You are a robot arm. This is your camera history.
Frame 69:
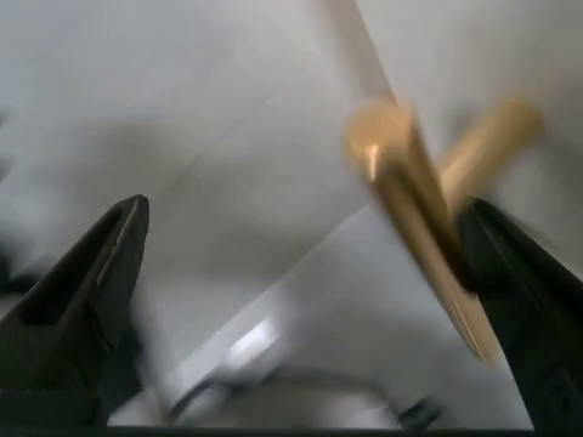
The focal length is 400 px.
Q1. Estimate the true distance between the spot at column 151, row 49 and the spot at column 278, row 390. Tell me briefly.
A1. ~20.6 inches

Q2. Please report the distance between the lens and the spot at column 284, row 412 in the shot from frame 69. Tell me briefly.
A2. 22.4 inches, roughly.

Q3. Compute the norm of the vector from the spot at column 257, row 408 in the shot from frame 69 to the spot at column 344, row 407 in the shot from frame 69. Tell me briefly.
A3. My estimate is 5.3 inches.

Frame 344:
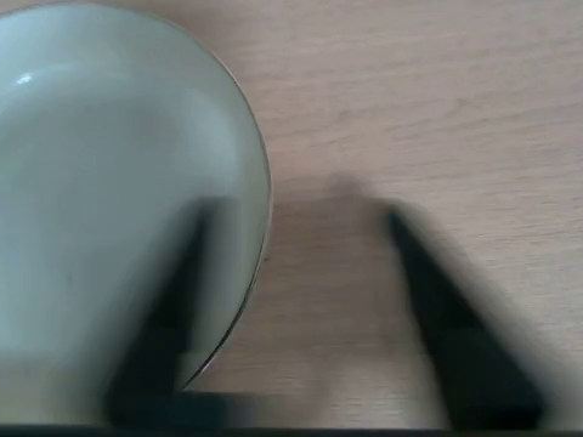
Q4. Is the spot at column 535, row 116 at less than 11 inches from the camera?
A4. yes

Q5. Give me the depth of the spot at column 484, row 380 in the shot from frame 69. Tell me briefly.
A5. Roughly 26.1 inches from the viewpoint.

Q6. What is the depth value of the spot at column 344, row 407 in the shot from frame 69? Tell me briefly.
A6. 21.6 inches, roughly.

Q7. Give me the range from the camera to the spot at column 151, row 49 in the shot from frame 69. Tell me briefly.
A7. 20.7 inches, roughly.

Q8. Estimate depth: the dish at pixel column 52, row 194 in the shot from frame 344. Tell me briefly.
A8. 5.8 inches, roughly.

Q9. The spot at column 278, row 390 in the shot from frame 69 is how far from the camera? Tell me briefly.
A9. Its depth is about 23.7 inches.

